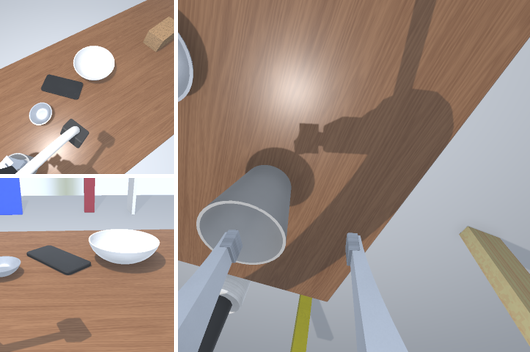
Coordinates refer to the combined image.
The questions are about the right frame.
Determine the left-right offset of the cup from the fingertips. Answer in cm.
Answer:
7.0 to the left
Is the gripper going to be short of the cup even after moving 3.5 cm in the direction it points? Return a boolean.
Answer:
true
